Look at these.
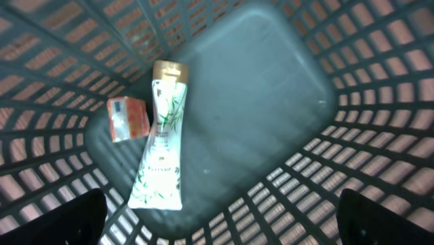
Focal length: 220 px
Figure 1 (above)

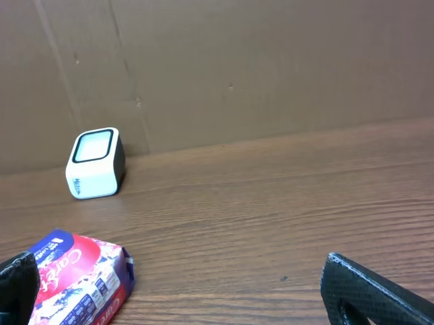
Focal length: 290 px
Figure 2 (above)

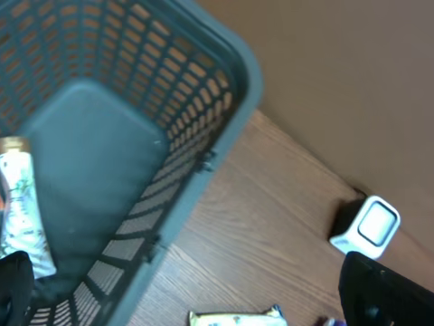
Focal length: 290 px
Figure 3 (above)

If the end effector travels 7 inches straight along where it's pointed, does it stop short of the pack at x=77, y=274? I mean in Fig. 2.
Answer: nope
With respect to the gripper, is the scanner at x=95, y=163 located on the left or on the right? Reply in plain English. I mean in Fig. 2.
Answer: For alignment with the scanner at x=95, y=163, the direction of travel is left.
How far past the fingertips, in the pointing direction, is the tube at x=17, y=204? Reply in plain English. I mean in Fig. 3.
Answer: Ignoring sideways offset, the tube at x=17, y=204 is ahead of the fingertips along the approach axis by 11.0 inches.
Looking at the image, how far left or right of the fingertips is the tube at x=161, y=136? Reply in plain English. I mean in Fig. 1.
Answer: For the fingers to line up with the tube at x=161, y=136, the hand should shift 3.0 inches to the left.
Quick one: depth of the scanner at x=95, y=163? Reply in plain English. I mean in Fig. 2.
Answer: The image puts the scanner at x=95, y=163 at a depth of 20.1 inches.
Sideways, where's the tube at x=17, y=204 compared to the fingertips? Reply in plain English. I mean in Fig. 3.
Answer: To line the gripper up with the tube at x=17, y=204, it needs to move 9.3 inches to the left.
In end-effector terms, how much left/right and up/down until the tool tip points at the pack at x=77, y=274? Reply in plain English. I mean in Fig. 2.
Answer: The horizontal and vertical correction to target the pack at x=77, y=274 is 3.9 inches to the left and 5.7 inches down.
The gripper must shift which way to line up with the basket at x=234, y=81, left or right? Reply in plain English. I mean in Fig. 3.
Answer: The basket at x=234, y=81 lies to the gripper's right.
